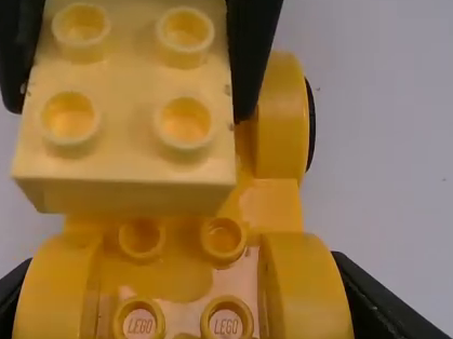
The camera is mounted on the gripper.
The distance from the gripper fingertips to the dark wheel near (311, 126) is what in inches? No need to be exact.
2 inches
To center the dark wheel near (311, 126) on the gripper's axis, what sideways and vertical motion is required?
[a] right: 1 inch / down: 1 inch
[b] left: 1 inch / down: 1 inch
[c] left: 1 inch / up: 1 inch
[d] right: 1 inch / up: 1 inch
[d]
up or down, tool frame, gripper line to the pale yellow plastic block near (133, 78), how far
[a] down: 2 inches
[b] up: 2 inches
[b]
